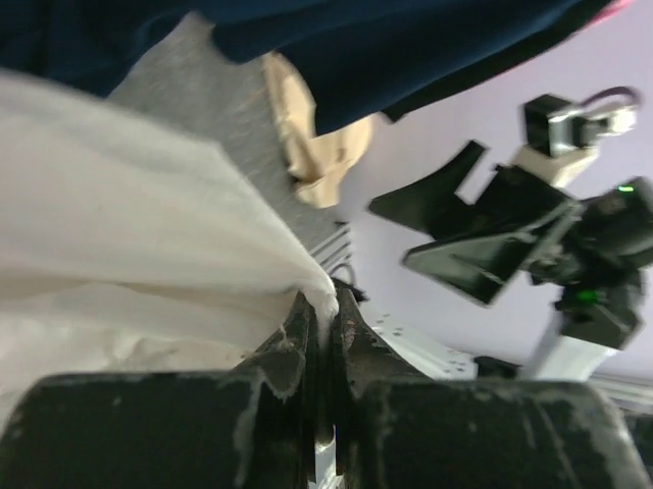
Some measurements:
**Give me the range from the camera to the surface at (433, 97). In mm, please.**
Around 409 mm.

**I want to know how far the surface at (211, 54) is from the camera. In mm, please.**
Maybe 499 mm.

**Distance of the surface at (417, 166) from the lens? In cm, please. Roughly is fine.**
It's roughly 79 cm from the lens.

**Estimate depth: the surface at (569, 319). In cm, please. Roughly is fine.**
The surface at (569, 319) sits about 39 cm away.

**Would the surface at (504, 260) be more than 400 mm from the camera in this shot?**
no

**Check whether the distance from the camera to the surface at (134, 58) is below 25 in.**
yes

